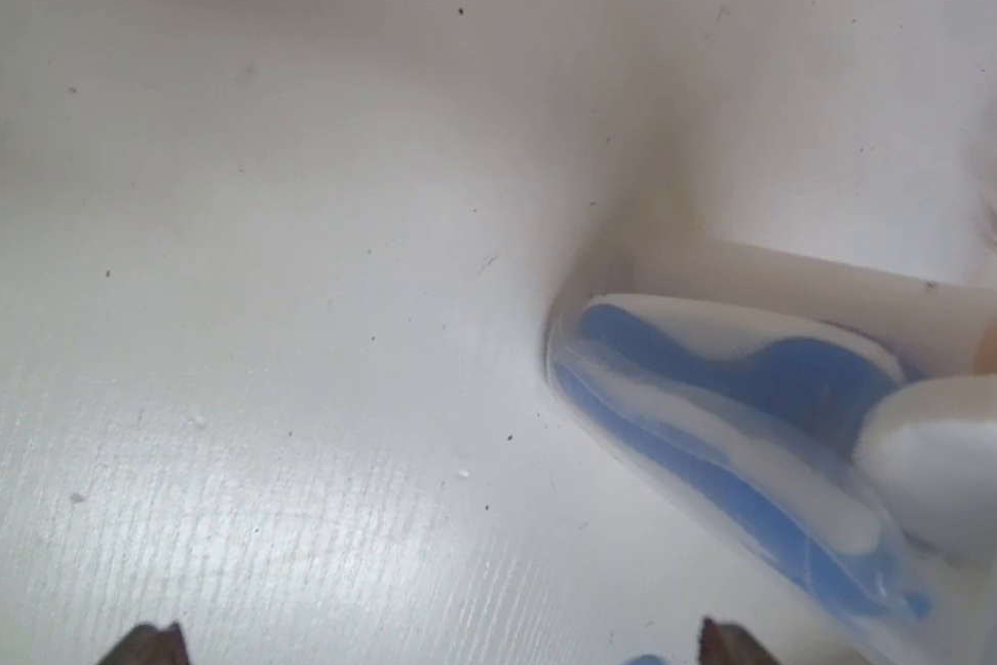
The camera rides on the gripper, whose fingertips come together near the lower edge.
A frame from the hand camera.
Operator: Would the gripper have to move left or right to meet the white bottle near <952, 445>?
Robot: Right
Operator: tcp to the white bottle near <952, 445> along the approach axis, how far
I need it in centimetres.
Robot: 3.2 centimeters
